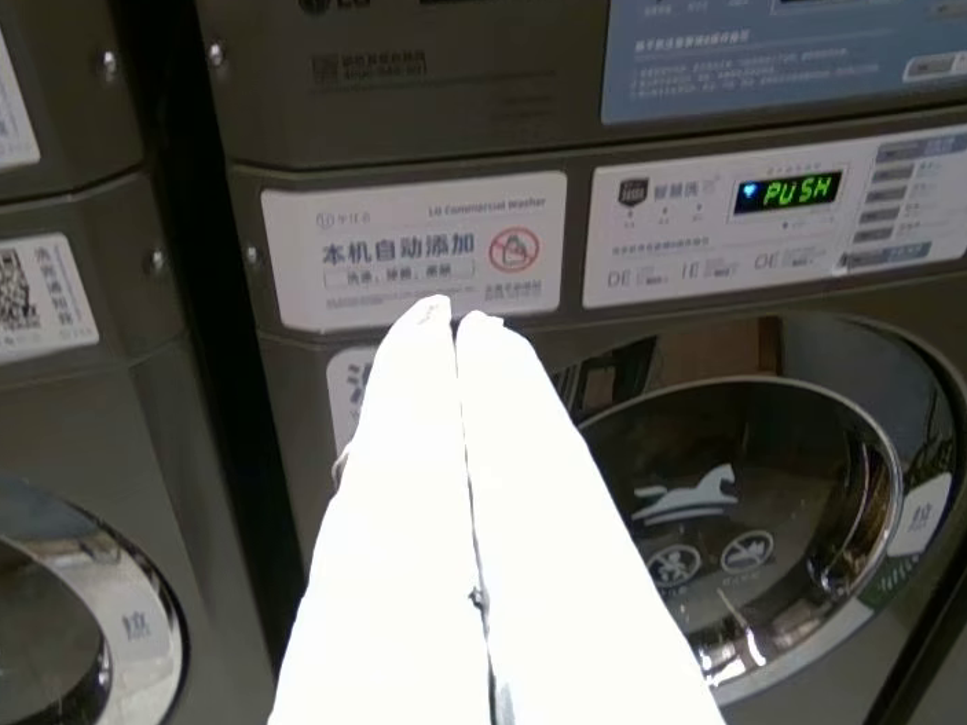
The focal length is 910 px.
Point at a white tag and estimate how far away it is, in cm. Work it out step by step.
Position in the image: (378, 246)
Edge pixels: (271, 262), (562, 243)
Apparent size = sqrt((562 - 271)^2 + (262 - 243)^2) = 292 px
True size: about 19.1 cm
Depth = focal length * true size / apparent size = 910 * 19.1 / 292 = 59.5 cm
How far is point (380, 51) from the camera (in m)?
0.501
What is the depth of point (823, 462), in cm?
78.7
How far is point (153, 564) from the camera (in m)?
0.775
